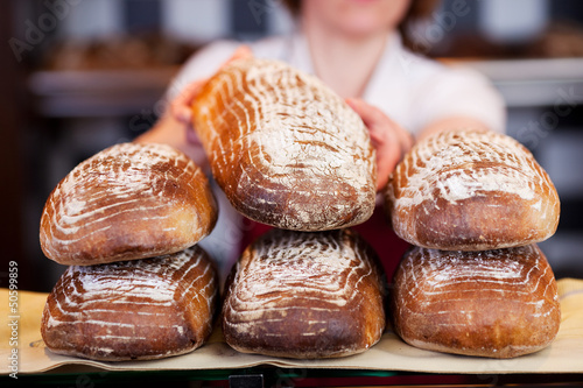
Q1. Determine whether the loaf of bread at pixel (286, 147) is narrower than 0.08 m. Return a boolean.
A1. False

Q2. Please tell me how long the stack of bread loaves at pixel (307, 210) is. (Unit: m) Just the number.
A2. 0.283

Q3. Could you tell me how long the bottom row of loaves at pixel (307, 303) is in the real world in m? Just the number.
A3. 0.470

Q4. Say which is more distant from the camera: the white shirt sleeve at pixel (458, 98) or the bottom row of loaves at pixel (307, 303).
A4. white shirt sleeve

